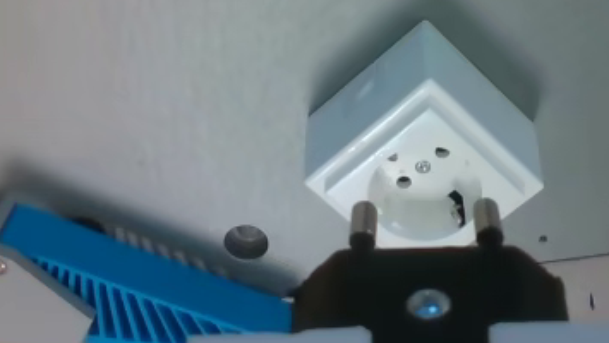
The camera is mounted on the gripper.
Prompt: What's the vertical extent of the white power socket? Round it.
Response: 2 inches

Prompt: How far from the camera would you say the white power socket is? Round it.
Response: 14 inches

